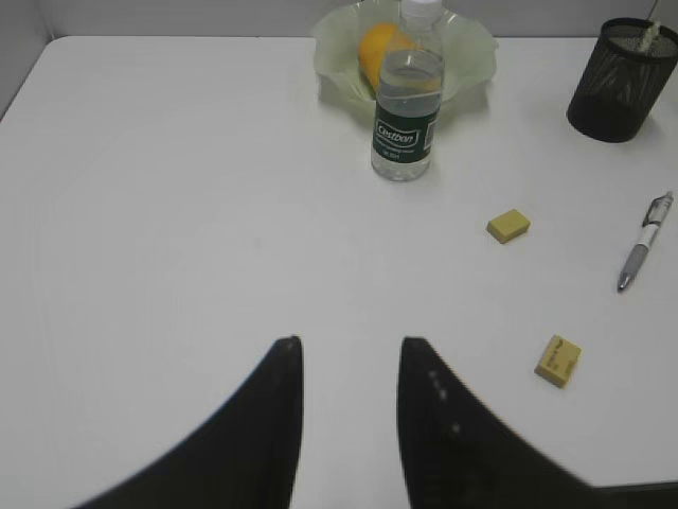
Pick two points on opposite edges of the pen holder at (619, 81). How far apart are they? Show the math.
Actual size ≈ 7.5 cm
Edge pixels: (587, 64), (659, 94)
Size in pixels = √((659 − 587)² + (94 − 64)²) = 78 px
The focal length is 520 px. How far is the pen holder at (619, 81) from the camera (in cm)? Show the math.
Depth = focal length × actual size ÷ size in pixels = 520 × 7.5 ÷ 78 = 50.0 cm
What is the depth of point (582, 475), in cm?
33.4
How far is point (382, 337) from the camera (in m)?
0.39
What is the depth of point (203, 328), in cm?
39.5
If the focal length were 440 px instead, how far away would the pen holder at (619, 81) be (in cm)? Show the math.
Depth = focal length × actual size ÷ size in pixels = 440 × 7.5 ÷ 78 = 42.3 cm
